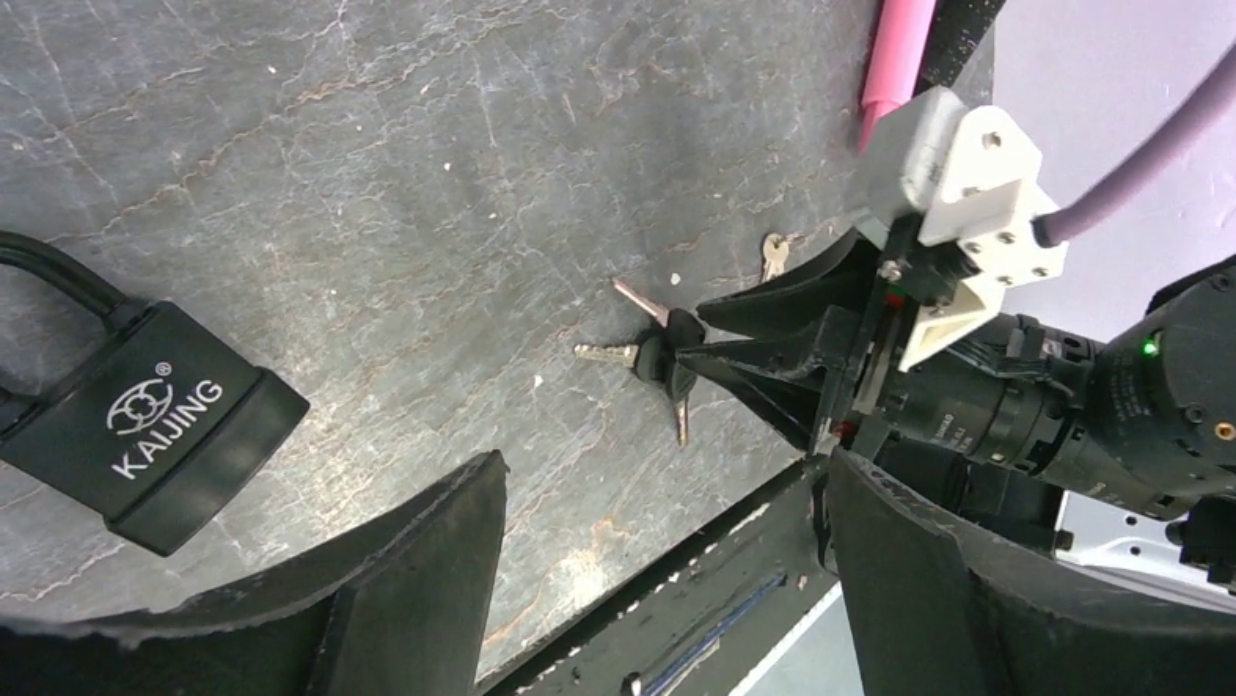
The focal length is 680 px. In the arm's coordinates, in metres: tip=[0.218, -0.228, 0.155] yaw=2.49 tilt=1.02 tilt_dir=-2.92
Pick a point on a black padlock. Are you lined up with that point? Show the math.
Black padlock: at (154, 431)
Going straight down, the gripper lands at: (377, 384)
Offset right in the picture ≈ -0.072 m
Offset up in the picture ≈ -0.001 m
Picture right, in the arm's axes = (cos(yaw), sin(yaw)) = (cos(2.49), sin(2.49)) = (-0.795, 0.606)
Picture up, in the arm's axes = (-sin(yaw), cos(yaw)) = (-0.606, -0.795)
Move = offset right × picture right + offset up × picture up = -0.072 × (-0.795, 0.606) + (-0.001) × (-0.606, -0.795) = (0.058, -0.043) m
Target = tip + move = (0.218, -0.228) + (0.058, -0.043) = (0.276, -0.271) m
Distance to move = √(0.058² + (-0.043)²) = 0.072 m
Lined up (within 0.02 m)? 0.072 ≥ 0.02, so no
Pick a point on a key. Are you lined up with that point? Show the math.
Key: at (775, 242)
Going straight down, the gripper lands at: (377, 384)
Offset right in the picture ≈ 0.248 m
Offset up in the picture ≈ 0.057 m
Picture right, in the arm's axes = (cos(yaw), sin(yaw)) = (cos(2.49), sin(2.49)) = (-0.795, 0.606)
Picture up, in the arm's axes = (-sin(yaw), cos(yaw)) = (-0.606, -0.795)
Move = offset right × picture right + offset up × picture up = 0.248 × (-0.795, 0.606) + 0.057 × (-0.606, -0.795) = (-0.232, 0.105) m
Target = tip + move = (0.218, -0.228) + (-0.232, 0.105) = (-0.014, -0.123) m
Distance to move = √((-0.232)² + 0.105²) = 0.255 m
Lined up (within 0.02 m)? 0.255 ≥ 0.02, so no
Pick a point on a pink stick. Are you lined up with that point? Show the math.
Pink stick: at (894, 38)
Going straight down, the gripper lands at: (377, 384)
Offset right in the picture ≈ 0.346 m
Offset up in the picture ≈ 0.194 m
Picture right, in the arm's axes = (cos(yaw), sin(yaw)) = (cos(2.49), sin(2.49)) = (-0.795, 0.606)
Picture up, in the arm's axes = (-sin(yaw), cos(yaw)) = (-0.606, -0.795)
Move = offset right × picture right + offset up × picture up = 0.346 × (-0.795, 0.606) + 0.194 × (-0.606, -0.795) = (-0.393, 0.055) m
Target = tip + move = (0.218, -0.228) + (-0.393, 0.055) = (-0.175, -0.173) m
Distance to move = √((-0.393)² + 0.055²) = 0.397 m
Lined up (within 0.02 m)? 0.397 ≥ 0.02, so no
